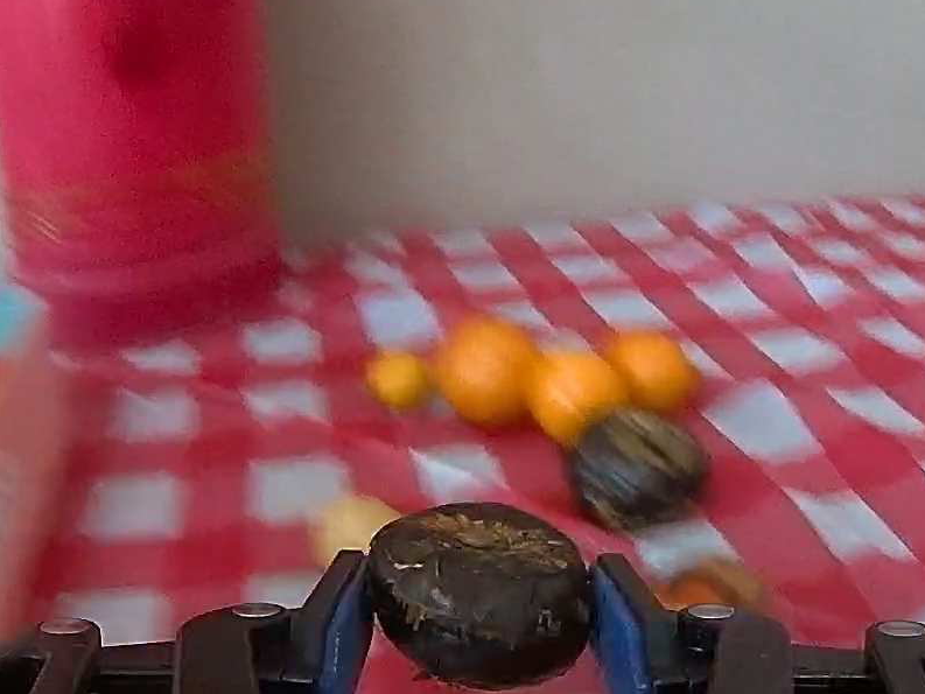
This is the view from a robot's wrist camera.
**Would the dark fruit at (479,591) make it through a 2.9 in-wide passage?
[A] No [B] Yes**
[B] Yes

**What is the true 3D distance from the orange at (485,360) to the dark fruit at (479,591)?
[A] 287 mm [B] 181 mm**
[B] 181 mm

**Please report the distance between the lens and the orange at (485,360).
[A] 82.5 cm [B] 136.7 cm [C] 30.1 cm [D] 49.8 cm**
[C] 30.1 cm

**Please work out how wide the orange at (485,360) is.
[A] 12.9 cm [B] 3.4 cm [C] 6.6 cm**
[B] 3.4 cm

